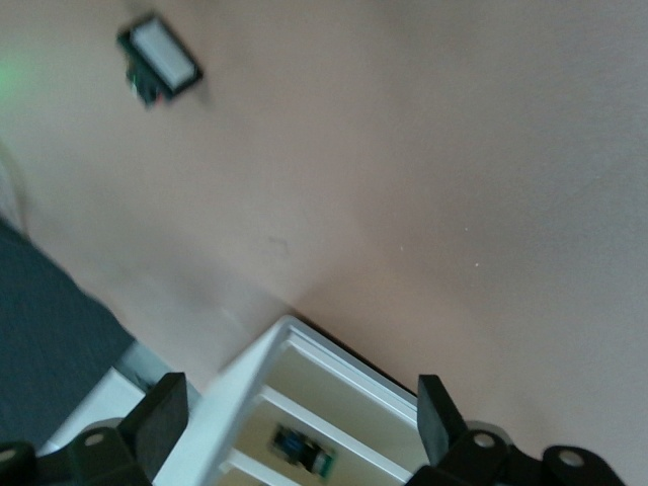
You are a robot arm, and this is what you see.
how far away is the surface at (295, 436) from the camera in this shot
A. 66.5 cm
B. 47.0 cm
B
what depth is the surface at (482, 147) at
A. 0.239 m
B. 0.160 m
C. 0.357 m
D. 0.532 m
A
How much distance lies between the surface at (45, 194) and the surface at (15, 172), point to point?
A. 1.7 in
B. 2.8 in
A
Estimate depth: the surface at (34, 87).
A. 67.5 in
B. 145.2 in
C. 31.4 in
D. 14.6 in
D
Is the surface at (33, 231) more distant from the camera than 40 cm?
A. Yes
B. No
A
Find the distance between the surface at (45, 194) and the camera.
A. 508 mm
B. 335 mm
A
